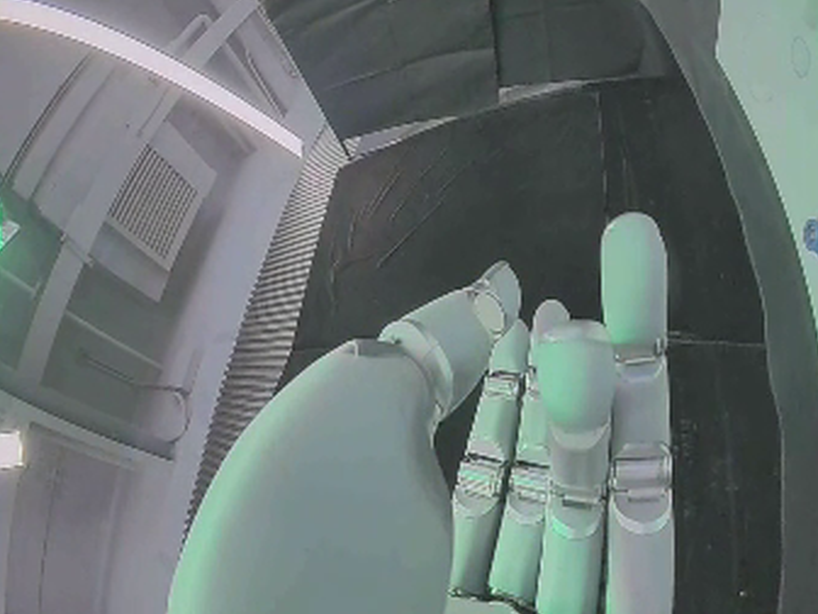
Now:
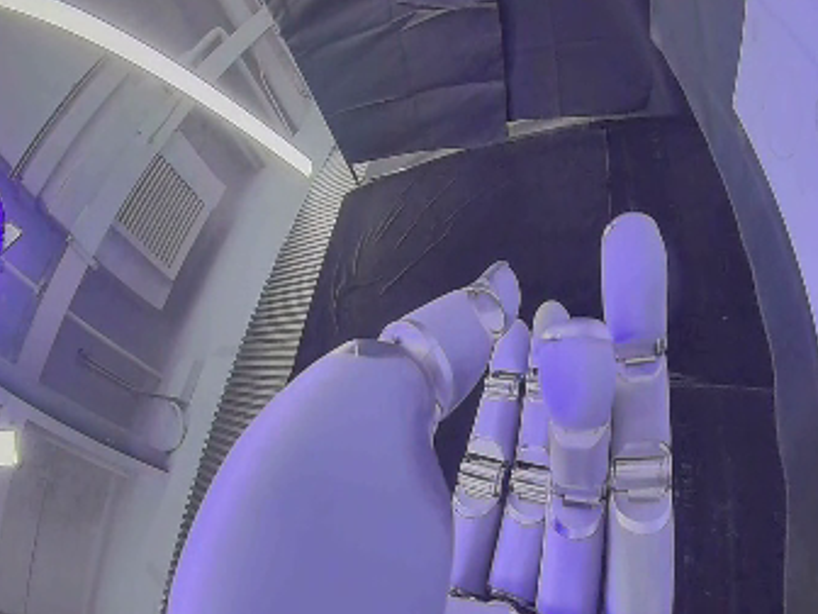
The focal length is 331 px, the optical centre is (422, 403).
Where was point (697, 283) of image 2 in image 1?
[692, 242]
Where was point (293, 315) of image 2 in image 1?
[290, 296]
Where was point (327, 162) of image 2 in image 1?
[318, 140]
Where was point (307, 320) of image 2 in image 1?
[305, 299]
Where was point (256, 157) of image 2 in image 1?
[246, 140]
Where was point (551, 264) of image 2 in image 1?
[546, 229]
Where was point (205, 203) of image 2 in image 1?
[198, 191]
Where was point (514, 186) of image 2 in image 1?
[507, 152]
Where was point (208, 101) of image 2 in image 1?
[196, 88]
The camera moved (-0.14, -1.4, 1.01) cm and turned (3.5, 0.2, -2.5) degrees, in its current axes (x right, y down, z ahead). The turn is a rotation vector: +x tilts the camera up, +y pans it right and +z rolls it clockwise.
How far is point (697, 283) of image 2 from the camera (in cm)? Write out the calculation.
Match in image 1: (692, 242)
Lens distortion: too large to triangulate
Estimated depth ≈ 64.7 cm
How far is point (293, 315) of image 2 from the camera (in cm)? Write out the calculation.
Match in image 1: (290, 296)
Lens distortion: too large to triangulate
Estimated depth ≈ 129.7 cm
